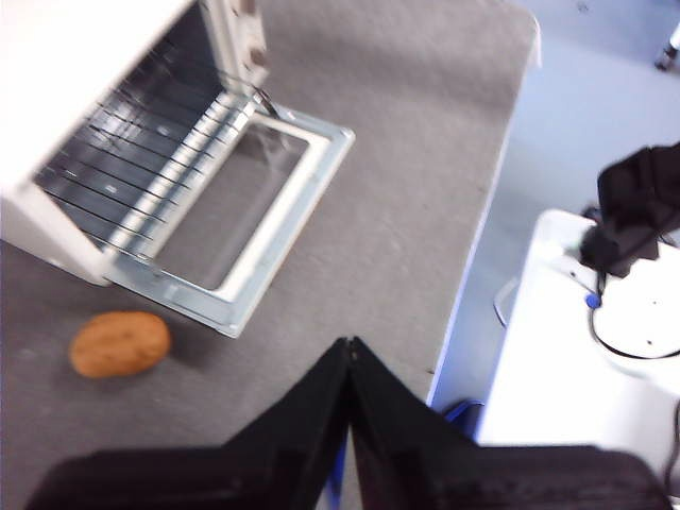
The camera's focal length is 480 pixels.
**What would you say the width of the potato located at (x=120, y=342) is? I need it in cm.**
6.6 cm.

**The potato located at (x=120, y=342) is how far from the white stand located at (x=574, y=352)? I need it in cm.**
47.1 cm.

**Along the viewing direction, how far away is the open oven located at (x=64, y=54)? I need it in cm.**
42.6 cm.

